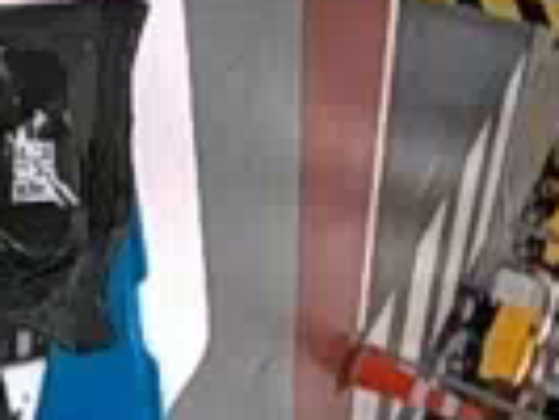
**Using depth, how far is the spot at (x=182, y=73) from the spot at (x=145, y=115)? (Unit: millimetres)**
My estimate is 57 millimetres.

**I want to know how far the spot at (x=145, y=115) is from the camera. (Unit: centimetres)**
About 64 centimetres from the camera.

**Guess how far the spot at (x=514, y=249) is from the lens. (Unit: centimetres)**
It's 935 centimetres away.

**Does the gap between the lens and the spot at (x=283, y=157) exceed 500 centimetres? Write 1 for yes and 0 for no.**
0

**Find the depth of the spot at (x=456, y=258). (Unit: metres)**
About 7.08 metres from the camera.

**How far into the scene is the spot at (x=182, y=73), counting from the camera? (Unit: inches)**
Close to 27 inches.

